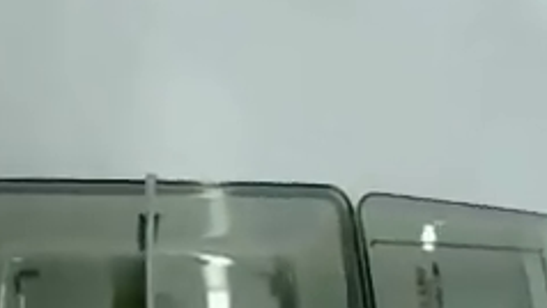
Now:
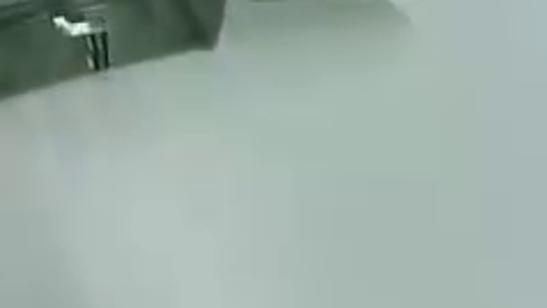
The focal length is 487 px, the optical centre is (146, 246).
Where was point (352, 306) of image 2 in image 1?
out of view
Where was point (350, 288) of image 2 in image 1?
out of view
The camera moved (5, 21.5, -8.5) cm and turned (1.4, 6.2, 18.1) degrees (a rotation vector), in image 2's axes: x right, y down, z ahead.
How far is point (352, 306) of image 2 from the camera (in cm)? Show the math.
Same point in image 1: out of view, so can't triangulate
Depth ≈ 15.5 cm
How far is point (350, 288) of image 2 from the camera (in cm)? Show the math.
Same point in image 1: out of view, so can't triangulate
Depth ≈ 15.8 cm
